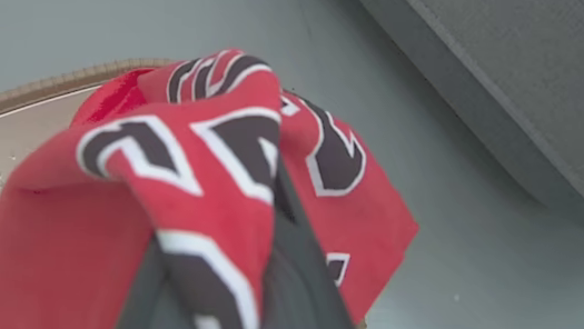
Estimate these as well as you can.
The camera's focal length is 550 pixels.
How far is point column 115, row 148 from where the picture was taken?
0.078 m.
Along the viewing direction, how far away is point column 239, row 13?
0.552 m.
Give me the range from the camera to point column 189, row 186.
0.071 m.
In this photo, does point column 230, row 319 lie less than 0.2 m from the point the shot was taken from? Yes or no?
Yes.
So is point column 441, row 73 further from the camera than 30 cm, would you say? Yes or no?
Yes.
